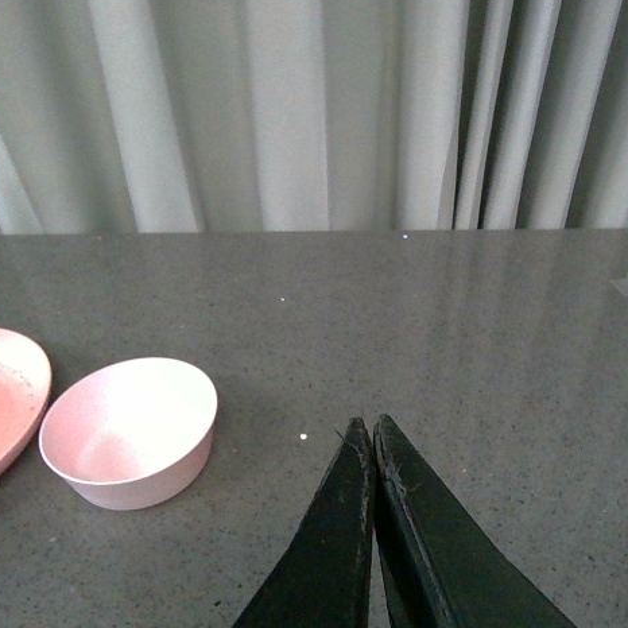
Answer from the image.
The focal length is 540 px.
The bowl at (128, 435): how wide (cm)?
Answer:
12
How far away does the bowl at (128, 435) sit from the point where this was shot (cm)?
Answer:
41
